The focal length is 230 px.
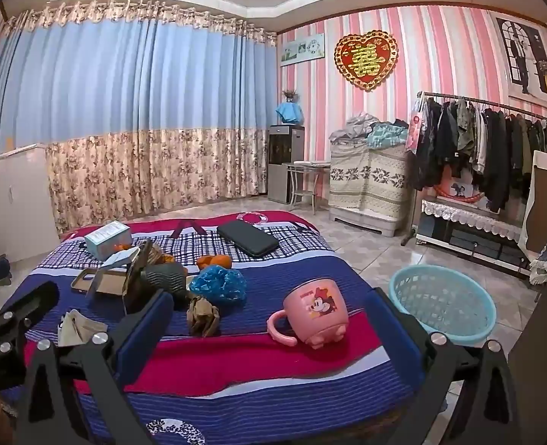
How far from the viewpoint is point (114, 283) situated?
35.6 cm

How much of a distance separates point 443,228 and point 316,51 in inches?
103.44

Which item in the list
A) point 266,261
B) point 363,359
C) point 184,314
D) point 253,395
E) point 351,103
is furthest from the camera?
point 351,103

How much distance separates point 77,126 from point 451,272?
281.3 cm

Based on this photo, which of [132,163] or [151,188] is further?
[151,188]

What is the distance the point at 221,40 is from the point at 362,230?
2.869m

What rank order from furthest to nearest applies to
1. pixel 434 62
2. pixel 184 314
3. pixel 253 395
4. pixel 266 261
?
pixel 434 62, pixel 266 261, pixel 184 314, pixel 253 395

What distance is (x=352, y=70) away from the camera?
88.30 inches

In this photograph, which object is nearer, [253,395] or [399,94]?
[253,395]

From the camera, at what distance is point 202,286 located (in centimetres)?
30.1

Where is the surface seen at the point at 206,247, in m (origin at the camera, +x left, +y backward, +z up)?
(0.155, -0.522, -0.057)

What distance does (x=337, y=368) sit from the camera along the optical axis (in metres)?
0.236

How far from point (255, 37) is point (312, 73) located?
103.8 cm

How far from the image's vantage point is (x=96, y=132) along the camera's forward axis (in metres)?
1.718

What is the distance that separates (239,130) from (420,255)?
252.8 centimetres

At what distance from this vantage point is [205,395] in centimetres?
19.3

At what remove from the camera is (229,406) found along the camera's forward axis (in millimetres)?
182

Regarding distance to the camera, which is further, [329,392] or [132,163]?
[132,163]

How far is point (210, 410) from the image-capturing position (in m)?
0.175

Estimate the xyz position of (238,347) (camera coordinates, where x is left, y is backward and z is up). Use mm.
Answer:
(43, -260, -157)

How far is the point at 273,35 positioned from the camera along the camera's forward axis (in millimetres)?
2771

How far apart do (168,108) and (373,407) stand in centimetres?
278.8

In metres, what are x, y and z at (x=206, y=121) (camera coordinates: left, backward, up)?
(0.806, -2.550, 1.218)
